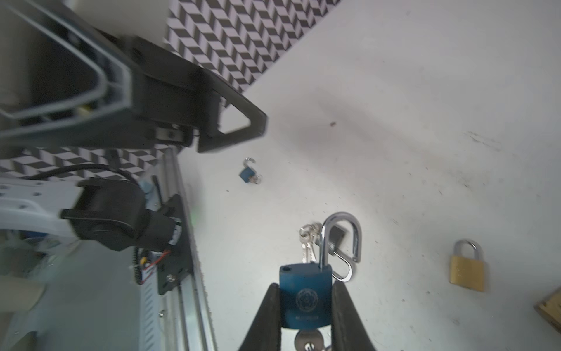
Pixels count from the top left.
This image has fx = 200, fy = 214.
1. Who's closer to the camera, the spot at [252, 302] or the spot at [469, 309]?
spot at [469, 309]
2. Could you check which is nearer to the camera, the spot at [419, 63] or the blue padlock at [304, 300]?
blue padlock at [304, 300]
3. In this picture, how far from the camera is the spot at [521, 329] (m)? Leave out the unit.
0.155
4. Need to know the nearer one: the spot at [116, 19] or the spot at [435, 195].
spot at [116, 19]
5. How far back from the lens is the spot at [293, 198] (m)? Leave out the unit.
0.305
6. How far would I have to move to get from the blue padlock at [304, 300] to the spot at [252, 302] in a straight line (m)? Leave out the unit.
0.213
